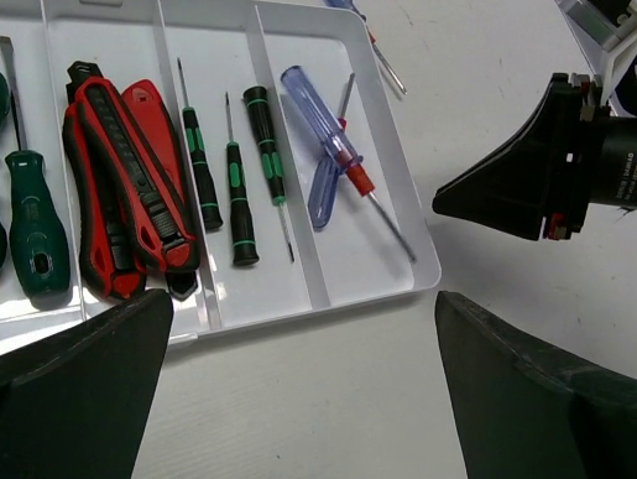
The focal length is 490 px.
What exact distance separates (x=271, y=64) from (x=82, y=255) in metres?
0.213

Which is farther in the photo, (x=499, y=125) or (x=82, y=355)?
(x=499, y=125)

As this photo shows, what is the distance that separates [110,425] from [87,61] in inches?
13.21

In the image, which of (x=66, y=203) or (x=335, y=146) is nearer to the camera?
(x=66, y=203)

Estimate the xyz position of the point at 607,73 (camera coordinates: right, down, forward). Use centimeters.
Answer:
(17.0, -9.7, 28.3)

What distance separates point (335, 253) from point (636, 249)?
1.288ft

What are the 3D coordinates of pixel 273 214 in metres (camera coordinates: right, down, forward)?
(-0.035, -0.020, 0.387)

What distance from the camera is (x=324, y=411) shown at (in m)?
0.356

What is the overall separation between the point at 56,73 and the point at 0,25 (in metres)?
0.051

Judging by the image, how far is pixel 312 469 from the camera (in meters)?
0.339

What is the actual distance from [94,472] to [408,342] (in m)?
0.327

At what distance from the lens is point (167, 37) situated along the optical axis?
1.310 feet

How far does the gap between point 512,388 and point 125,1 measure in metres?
0.397

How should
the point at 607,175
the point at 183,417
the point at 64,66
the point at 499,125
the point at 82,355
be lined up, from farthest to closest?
1. the point at 499,125
2. the point at 64,66
3. the point at 183,417
4. the point at 607,175
5. the point at 82,355

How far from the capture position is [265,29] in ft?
1.440

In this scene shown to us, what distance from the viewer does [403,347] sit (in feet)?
1.309

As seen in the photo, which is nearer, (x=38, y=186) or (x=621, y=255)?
(x=38, y=186)

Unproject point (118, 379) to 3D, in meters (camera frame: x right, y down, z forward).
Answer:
(-0.047, 0.033, 0.113)

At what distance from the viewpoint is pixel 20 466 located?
0.077m

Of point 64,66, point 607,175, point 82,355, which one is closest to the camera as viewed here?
point 82,355

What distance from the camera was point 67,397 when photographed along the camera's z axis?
0.091m

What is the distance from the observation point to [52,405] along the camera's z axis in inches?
3.39

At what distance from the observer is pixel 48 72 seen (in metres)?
0.351
